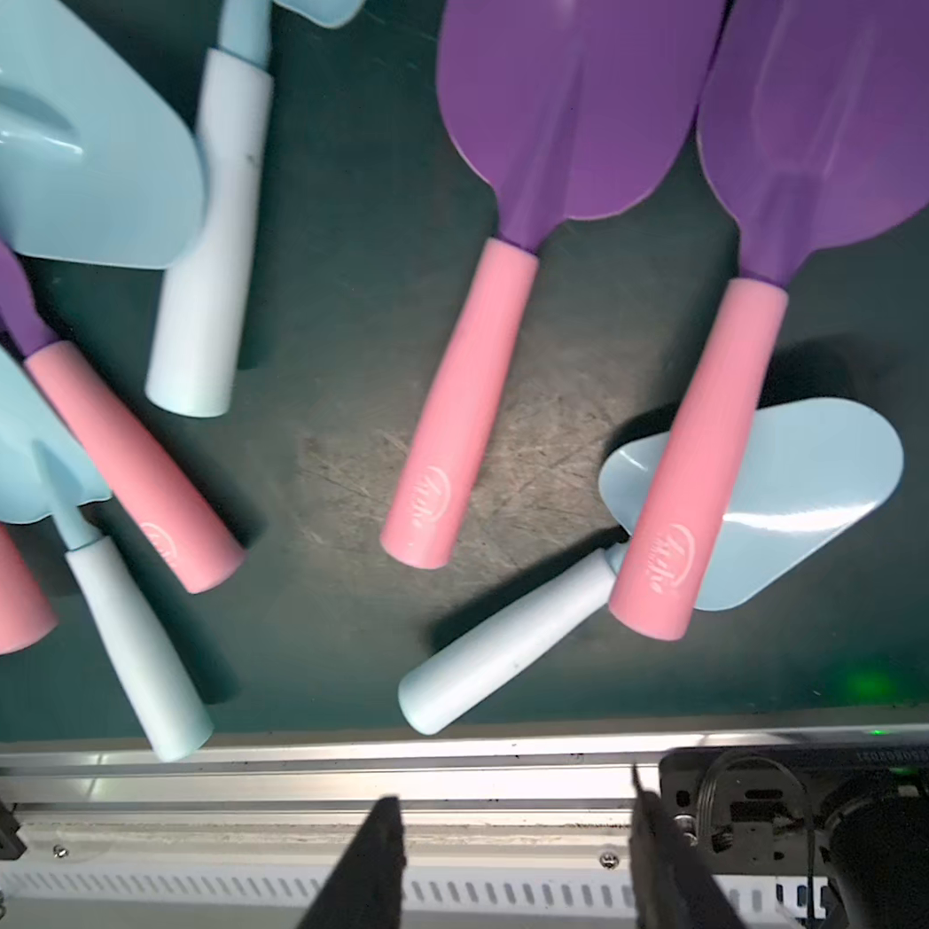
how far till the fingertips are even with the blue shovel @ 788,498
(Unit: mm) Still 115 mm.
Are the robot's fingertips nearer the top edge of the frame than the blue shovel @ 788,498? No.
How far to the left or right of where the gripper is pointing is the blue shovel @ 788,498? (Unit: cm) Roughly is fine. For the blue shovel @ 788,498: 9 cm right.
